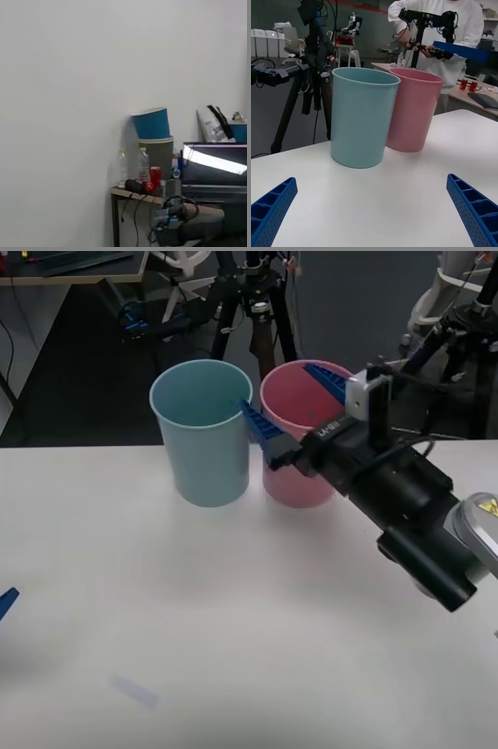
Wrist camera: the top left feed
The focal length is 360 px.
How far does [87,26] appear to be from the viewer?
1733 mm

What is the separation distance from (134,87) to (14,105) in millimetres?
723

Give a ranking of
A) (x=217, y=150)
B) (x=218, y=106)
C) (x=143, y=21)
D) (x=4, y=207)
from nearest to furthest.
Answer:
(x=4, y=207), (x=217, y=150), (x=143, y=21), (x=218, y=106)

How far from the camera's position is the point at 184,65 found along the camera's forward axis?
232.8 cm

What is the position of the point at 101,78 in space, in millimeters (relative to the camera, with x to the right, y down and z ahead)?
(-105, -210, 1789)

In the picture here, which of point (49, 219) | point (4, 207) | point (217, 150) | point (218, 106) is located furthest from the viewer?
point (218, 106)

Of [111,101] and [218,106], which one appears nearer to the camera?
[111,101]

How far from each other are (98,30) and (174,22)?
25.50 inches

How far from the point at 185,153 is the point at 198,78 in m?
0.809

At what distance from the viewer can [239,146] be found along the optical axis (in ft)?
5.780

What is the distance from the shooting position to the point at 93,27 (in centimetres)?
175.7

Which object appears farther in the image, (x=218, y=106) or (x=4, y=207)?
(x=218, y=106)

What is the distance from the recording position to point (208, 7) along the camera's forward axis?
254.0 cm

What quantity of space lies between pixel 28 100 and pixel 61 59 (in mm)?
251

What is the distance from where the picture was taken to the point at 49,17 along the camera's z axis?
1.579 metres

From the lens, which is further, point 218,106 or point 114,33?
point 218,106

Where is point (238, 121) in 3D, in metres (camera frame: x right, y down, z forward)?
(0.874, -0.018, 2.676)

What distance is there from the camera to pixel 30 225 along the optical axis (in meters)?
1.475

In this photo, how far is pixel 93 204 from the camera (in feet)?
5.687

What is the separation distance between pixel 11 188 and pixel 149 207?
0.767 meters

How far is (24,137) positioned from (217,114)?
4.936 ft

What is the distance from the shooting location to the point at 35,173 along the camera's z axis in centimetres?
150.0

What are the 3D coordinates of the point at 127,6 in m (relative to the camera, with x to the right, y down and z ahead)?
(0.025, -0.589, 1.930)
